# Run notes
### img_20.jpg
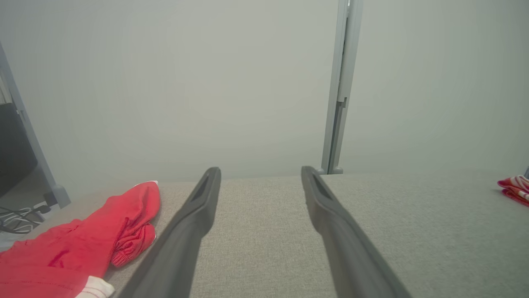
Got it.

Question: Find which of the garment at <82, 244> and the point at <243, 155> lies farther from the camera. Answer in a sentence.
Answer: Between the garment at <82, 244> and the point at <243, 155>, the greater distance from the camera belongs to the point at <243, 155>.

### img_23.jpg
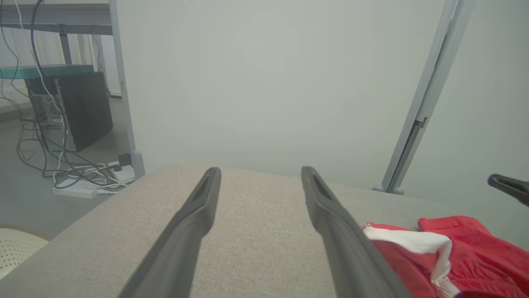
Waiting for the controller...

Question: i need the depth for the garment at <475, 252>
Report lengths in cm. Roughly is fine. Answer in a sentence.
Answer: The camera sees the garment at <475, 252> at a depth of 24 centimeters.

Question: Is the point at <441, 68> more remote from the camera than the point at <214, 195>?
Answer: yes

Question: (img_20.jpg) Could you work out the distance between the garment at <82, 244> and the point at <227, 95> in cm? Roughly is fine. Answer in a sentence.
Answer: The distance of the garment at <82, 244> from the point at <227, 95> is about 52 centimeters.

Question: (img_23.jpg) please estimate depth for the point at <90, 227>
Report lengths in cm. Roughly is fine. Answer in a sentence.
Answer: Measured from the camera, the point at <90, 227> is 29 centimeters away.

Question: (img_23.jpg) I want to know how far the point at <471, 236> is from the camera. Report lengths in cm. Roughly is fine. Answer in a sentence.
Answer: The distance from the camera to the point at <471, 236> is 30 centimeters.

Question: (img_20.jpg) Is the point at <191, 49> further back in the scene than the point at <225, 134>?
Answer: no

